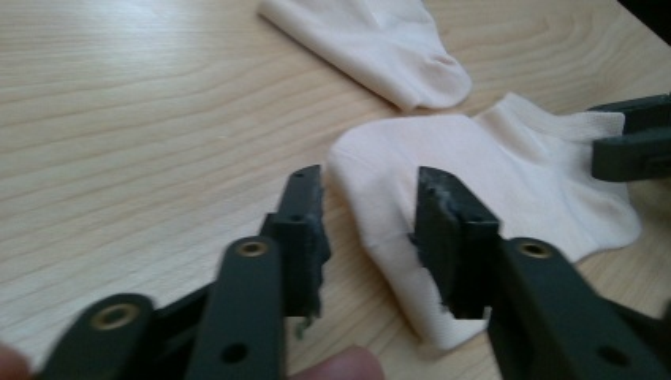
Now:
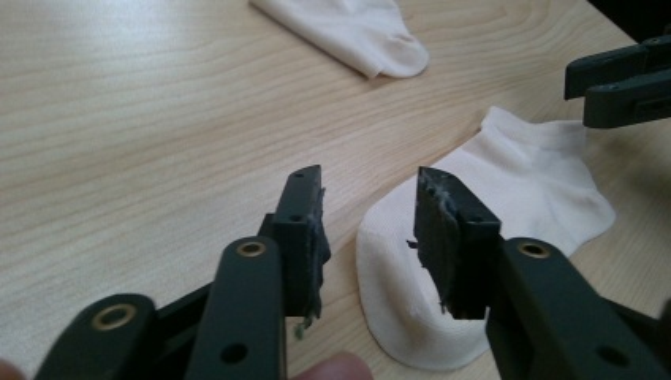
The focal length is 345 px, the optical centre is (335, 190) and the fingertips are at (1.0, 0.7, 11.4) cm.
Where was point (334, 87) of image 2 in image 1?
[360, 121]
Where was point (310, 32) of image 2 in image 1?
[332, 53]
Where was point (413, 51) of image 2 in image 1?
[455, 76]
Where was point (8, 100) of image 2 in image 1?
out of view
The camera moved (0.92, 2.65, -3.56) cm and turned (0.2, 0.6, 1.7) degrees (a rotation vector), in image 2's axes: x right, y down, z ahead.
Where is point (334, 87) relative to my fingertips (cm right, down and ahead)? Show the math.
In image 1: (360, 121)
Lens distortion: small
Corrected for the turn = (360, 121) rotated by (-0.2, -0.6, -1.7) degrees = (354, 122)
Shift in y = 122 - 87 = 35 px
Pixels from centre = 122 - 190 = -68 px
Depth = (focal length × move down - pixels from centre × move ahead) / shift = (345 × 2.65 - (-68) × (-3.56)) / 35 = (914.25 - 242.08) / 35 = 672.17 / 35 = 19.2 cm
Right of the camera = (x - centre x) × depth / focal length = (334 - 335) × 19.2 / 345 = -0.1 cm
Down from the camera = (y - centre y) × depth / focal length = (87 - 190) × 19.2 / 345 = -5.7 cm
Offset = (right, down, depth) - fingertips = (-0.1, -5.7, 19.2) - (1.0, 0.7, 11.4) = (-1.1, -6.4, 7.8) cm
Is that point where the fingertips would close? no
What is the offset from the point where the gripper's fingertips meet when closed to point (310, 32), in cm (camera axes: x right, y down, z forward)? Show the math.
In image 1: (332, 53)
Lens distortion: small
Corrected for the turn = (332, 53) rotated by (-0.2, -0.6, -1.7) degrees = (324, 55)
Shift in y = 55 - 32 = 23 px
Pixels from centre = 55 - 190 = -135 px
Depth = (focal length × move down - pixels from centre × move ahead) / shift = (345 × 2.65 - (-135) × (-3.56)) / 23 = (914.25 - 480.6) / 23 = 433.65 / 23 = 18.9 cm
Right of the camera = (x - centre x) × depth / focal length = (310 - 335) × 18.9 / 345 = -1.4 cm
Down from the camera = (y - centre y) × depth / focal length = (32 - 190) × 18.9 / 345 = -8.7 cm
Offset = (right, down, depth) - fingertips = (-1.4, -8.7, 18.9) - (1.0, 0.7, 11.4) = (-2.4, -9.4, 7.5) cm
Is that point where the fingertips would close? no
